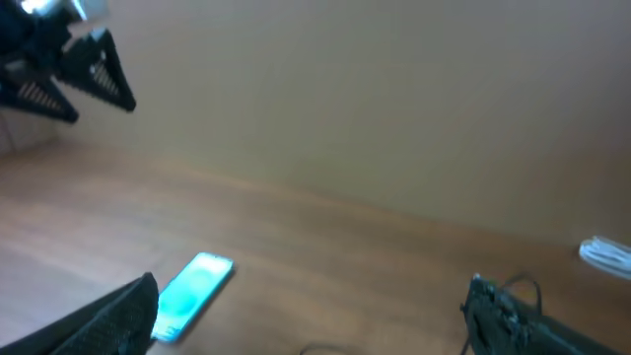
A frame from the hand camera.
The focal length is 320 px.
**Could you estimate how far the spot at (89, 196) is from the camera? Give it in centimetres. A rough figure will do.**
68 cm.

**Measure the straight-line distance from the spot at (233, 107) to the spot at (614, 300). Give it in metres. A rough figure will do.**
0.78 m.

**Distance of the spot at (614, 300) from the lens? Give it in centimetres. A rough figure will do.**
50 cm.

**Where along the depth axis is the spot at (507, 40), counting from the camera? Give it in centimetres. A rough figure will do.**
51 cm.

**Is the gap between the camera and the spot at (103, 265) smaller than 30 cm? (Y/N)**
N.

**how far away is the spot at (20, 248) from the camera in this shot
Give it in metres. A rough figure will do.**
0.53 m.

